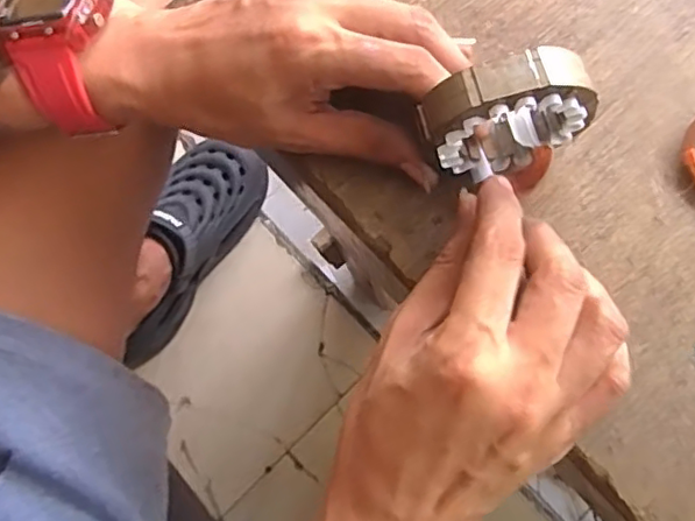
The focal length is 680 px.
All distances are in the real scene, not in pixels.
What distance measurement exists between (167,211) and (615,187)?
0.56 meters

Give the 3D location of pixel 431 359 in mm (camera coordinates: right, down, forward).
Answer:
(30, 34, 242)

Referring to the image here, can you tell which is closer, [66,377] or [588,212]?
[588,212]

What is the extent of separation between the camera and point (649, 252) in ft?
0.96

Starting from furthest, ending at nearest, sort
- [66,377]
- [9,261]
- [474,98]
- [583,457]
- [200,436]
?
[200,436], [66,377], [9,261], [583,457], [474,98]

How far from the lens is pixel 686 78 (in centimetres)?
30.7

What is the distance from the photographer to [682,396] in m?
0.28

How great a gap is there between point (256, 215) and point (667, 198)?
1.967ft

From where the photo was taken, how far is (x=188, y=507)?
0.56 m

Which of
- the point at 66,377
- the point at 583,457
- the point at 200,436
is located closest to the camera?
the point at 583,457

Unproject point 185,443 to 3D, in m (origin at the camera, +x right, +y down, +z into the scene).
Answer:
(-0.171, 0.196, 0.803)

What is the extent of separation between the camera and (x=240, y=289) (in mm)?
828

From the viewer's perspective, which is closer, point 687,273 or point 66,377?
point 687,273

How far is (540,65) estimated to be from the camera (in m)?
0.24

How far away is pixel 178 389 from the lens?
2.678 ft

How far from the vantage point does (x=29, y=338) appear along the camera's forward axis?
0.40 meters

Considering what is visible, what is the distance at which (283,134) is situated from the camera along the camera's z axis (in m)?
0.30

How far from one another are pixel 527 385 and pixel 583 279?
0.146 ft

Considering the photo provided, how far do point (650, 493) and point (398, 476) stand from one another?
4.16 inches

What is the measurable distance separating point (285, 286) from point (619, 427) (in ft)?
1.88

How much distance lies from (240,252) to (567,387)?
628mm

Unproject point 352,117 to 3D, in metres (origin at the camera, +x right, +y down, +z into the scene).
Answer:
(0.002, -0.063, 0.295)
